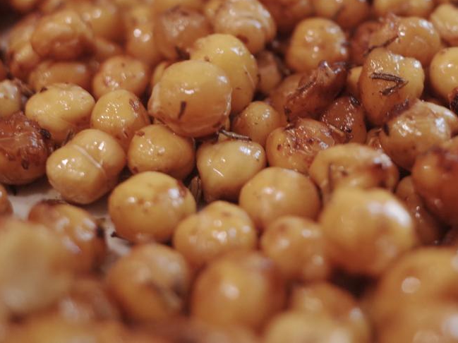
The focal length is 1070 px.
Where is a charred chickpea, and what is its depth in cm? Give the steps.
Pixel: (366, 230)
Opposite edges: (320, 220), (416, 240)
Span in the image = √((416 - 320)² + (240 - 220)²) = 98 px
Physical span ≈ 1.0 cm
Distance from the camera = focal length × physical span / span in the image = 1070 × 1.0 / 98 = 10.9 cm
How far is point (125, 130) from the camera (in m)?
0.14
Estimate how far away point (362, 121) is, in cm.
14.0
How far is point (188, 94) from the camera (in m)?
0.13
